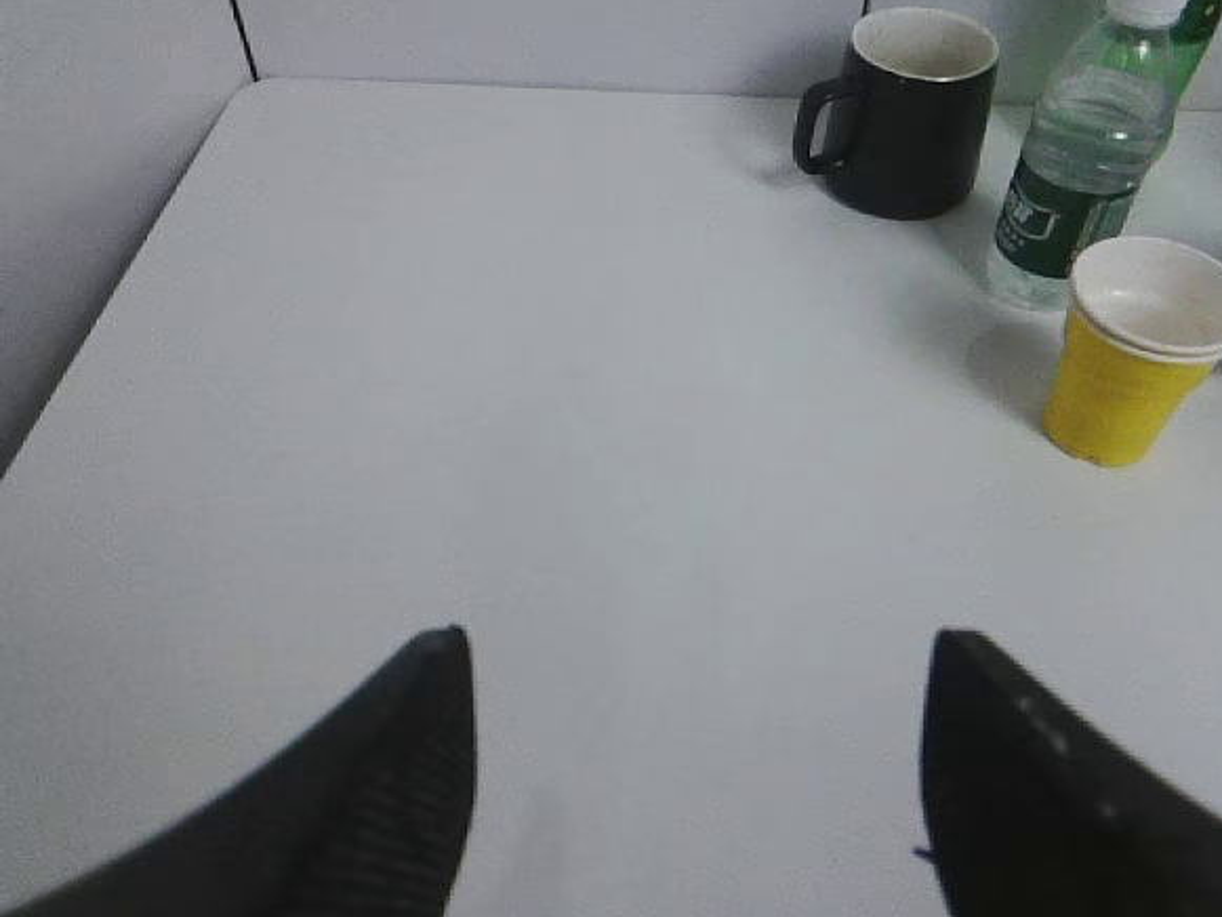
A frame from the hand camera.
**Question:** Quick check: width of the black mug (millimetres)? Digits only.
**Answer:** 103

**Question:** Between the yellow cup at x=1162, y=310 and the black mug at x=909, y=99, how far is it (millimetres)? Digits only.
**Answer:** 173

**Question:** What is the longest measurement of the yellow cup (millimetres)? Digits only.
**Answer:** 97

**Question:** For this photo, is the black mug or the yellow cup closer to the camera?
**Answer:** yellow cup

